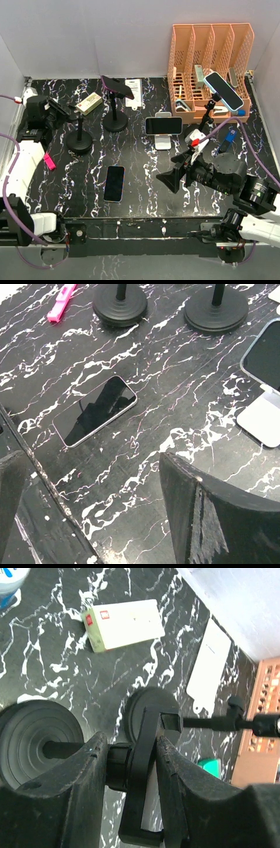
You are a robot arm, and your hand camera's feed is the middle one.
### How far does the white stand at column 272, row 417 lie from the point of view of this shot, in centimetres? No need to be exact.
40 cm.

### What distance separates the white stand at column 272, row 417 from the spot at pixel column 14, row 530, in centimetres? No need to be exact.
42 cm.

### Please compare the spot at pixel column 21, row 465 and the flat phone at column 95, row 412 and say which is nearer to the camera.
The spot at pixel column 21, row 465.

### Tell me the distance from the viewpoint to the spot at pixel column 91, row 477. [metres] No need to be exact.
0.39 m.

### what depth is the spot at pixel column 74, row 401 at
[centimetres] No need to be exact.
46 cm.

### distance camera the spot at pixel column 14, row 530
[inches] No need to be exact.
14 in.

